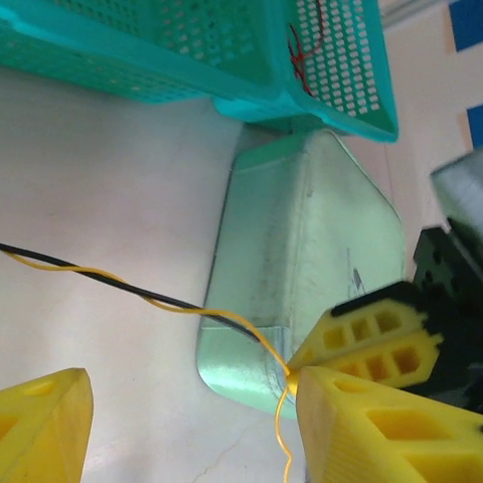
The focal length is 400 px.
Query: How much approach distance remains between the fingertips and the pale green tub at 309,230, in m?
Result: Close to 0.23 m.
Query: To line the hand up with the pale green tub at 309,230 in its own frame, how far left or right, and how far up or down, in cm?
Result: The gripper should go 10 cm right and 6 cm down.
